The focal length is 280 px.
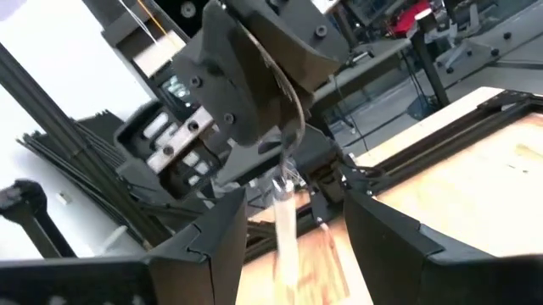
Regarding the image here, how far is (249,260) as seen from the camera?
0.58 metres

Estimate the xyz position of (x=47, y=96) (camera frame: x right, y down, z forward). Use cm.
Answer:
(-40.8, -9.9, 48.2)

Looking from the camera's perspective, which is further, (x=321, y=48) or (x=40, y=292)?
(x=321, y=48)

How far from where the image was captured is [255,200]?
2728mm

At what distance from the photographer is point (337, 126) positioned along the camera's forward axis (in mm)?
3515

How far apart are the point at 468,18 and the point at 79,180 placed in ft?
13.28

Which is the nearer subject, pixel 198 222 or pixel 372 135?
pixel 198 222

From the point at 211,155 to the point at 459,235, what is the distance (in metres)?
0.36

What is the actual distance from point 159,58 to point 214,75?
139.81 inches

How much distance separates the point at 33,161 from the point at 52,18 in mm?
1574

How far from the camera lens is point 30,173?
2358mm

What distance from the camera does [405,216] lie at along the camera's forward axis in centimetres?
8.0

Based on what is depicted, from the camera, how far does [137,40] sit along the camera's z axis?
3148mm

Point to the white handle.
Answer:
(285,222)

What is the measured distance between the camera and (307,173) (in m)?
0.51

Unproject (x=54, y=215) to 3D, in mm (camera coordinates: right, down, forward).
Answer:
(-1939, 555, 2371)

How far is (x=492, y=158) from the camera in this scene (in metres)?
0.44

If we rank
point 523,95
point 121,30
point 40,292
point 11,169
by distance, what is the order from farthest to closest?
point 121,30 > point 11,169 > point 523,95 > point 40,292
